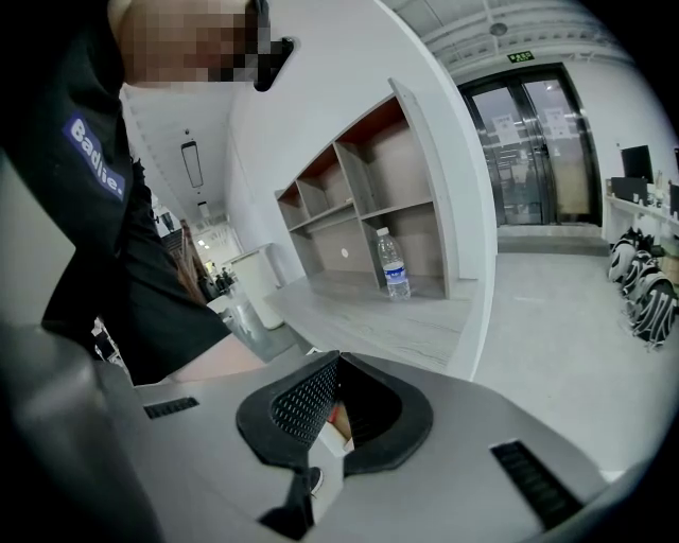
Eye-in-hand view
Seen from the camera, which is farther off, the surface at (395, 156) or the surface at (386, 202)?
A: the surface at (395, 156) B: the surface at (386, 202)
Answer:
B
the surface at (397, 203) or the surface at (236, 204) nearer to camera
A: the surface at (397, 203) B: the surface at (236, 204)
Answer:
A
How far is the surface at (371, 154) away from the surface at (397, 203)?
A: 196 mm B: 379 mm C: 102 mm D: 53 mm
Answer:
A
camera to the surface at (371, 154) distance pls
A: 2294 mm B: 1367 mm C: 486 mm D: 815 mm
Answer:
C
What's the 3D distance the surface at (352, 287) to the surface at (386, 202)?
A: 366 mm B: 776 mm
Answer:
A
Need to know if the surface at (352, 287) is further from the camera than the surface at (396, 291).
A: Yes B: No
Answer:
A
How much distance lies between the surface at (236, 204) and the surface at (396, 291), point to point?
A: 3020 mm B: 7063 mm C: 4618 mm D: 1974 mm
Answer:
A
